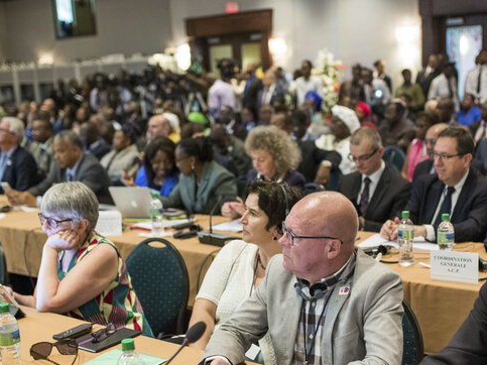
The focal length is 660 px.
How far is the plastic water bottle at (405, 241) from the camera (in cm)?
375.4
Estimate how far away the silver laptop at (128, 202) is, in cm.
517.2
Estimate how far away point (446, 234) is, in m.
3.842
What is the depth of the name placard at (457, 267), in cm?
322.5
